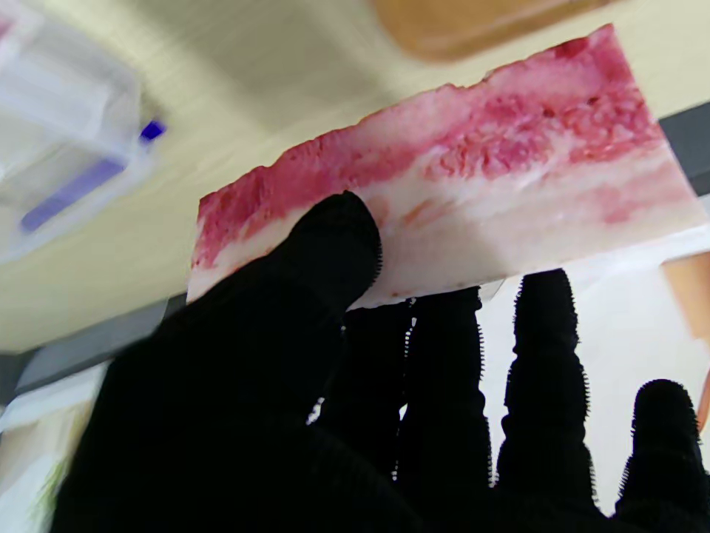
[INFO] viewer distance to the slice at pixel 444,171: 11.0 centimetres
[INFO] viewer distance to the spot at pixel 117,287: 58.7 centimetres
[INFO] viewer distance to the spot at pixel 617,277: 35.6 centimetres
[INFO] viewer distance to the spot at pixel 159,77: 26.7 centimetres
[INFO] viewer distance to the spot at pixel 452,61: 25.7 centimetres
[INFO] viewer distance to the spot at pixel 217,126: 30.9 centimetres
